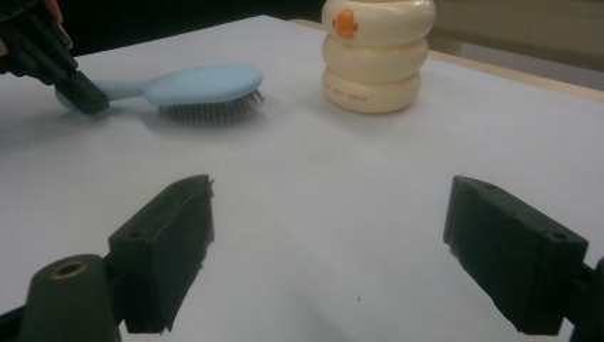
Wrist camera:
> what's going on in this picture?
a gripper's dark jaws are over a white table with a light blue hairbrush held at its handle by another dark gripper, and a cream ringed object with an orange spot behind.
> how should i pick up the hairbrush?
grip it by the handle, away from the bristles
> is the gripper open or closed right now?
the gripper is open, with a wide gap between its jaws.
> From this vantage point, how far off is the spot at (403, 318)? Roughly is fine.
approximately 156mm
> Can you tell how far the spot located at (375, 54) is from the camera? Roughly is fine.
approximately 271mm
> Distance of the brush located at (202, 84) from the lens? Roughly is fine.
approximately 284mm
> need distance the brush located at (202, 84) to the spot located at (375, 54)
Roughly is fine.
approximately 158mm
